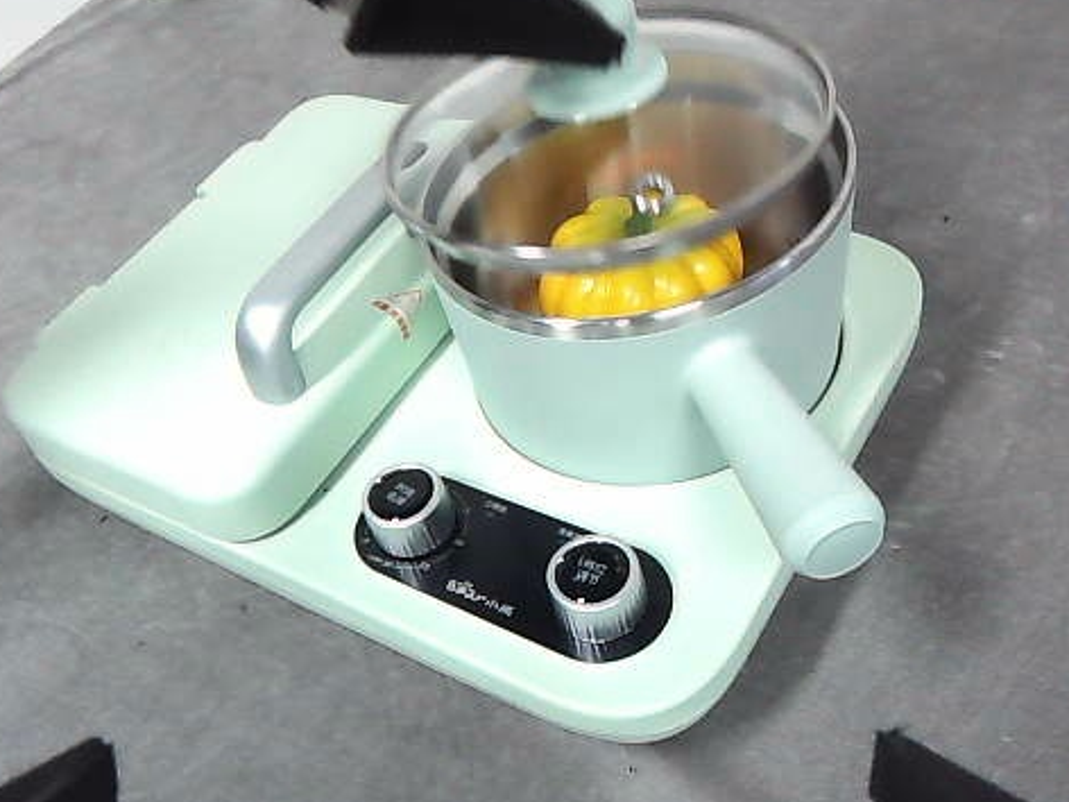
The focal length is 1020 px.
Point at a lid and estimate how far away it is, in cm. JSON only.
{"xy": [501, 152], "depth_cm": 41.2}
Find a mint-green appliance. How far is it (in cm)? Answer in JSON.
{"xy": [510, 499], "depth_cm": 40.4}
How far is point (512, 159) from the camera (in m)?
0.41
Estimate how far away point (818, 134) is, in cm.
35.8
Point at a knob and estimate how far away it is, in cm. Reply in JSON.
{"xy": [596, 583], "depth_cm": 35.0}
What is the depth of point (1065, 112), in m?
0.54
